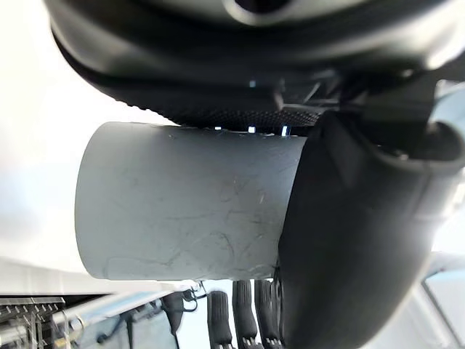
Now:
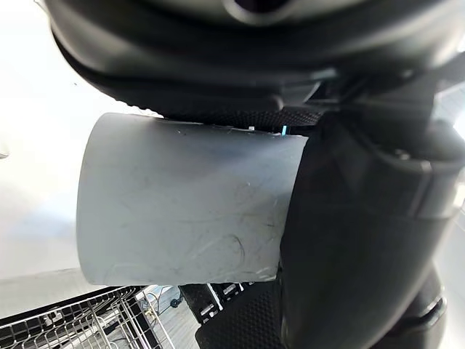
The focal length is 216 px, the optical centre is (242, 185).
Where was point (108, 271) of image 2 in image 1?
moved
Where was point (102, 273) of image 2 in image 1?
moved
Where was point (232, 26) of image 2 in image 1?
on the gripper
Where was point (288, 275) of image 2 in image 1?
on the gripper
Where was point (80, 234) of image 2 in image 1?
moved
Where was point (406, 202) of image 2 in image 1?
on the gripper
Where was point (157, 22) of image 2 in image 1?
on the gripper
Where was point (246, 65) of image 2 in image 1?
on the gripper
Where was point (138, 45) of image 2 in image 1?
on the gripper
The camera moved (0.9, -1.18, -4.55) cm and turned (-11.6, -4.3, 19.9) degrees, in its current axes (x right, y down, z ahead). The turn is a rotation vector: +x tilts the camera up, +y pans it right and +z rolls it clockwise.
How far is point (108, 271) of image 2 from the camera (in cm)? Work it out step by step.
Same point in image 1: it moved, so can't triangulate
Depth by eye ≈ 7.0 cm
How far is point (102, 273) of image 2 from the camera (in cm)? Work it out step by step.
Same point in image 1: it moved, so can't triangulate
Depth by eye ≈ 7.0 cm
